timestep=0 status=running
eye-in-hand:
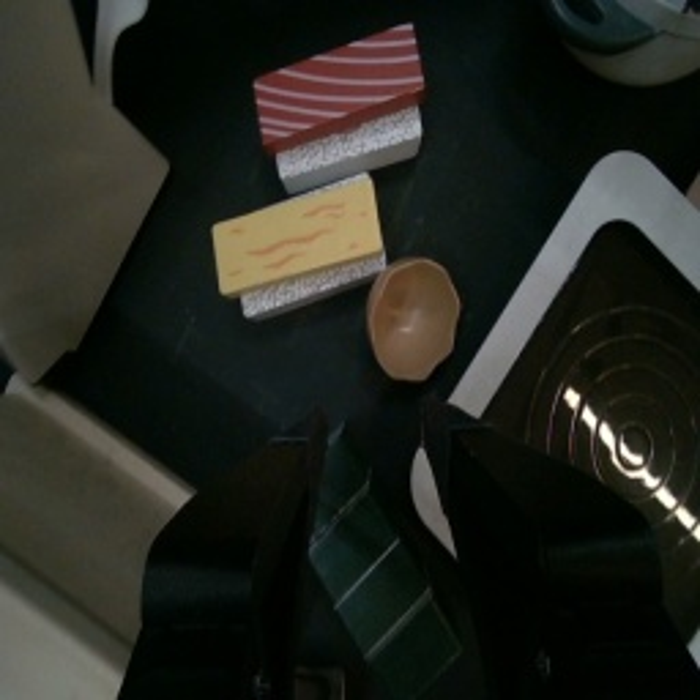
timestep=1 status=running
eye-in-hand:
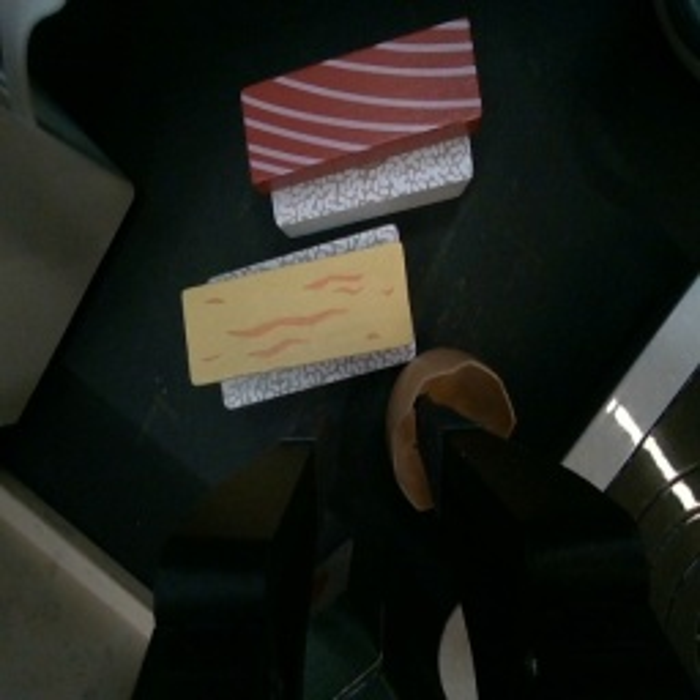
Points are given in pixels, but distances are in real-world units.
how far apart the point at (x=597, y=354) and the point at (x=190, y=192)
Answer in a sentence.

I'd say 15.6cm.

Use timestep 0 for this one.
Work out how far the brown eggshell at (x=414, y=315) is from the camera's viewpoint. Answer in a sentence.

I'd say 18.3cm.

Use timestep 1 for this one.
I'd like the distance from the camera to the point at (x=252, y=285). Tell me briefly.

Depth: 13.2cm.

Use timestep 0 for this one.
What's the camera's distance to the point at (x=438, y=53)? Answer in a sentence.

It's 19.6cm away.

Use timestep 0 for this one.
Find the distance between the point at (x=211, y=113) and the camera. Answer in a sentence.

The depth is 20.7cm.

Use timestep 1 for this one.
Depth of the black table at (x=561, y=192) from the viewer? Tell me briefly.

Looks like 14.8cm.

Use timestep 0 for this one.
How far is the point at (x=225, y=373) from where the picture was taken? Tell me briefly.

Roughly 20.5cm from the viewpoint.

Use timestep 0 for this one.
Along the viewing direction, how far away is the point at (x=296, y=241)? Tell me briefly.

17.7cm or so.

